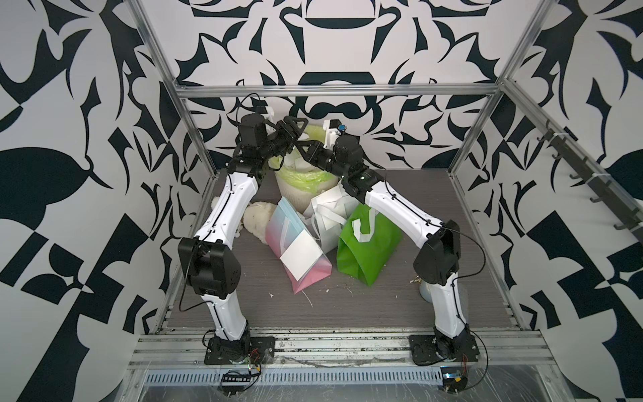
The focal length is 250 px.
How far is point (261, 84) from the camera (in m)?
0.956
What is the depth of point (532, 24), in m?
0.793
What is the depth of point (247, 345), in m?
0.679
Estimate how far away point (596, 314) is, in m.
0.625
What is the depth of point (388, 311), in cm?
83.2
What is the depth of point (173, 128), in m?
0.995
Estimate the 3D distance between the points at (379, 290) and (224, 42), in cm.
98.9
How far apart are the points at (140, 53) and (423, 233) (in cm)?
98.6
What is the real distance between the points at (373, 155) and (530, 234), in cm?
67.5
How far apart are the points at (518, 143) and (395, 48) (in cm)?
53.7
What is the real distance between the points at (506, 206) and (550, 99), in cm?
36.8
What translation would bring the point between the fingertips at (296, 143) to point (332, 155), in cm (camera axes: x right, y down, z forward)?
10.8, 4.8, -7.6
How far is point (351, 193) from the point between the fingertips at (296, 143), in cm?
25.3
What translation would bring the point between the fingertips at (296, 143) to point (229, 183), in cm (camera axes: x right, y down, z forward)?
-12.8, 13.0, -20.8
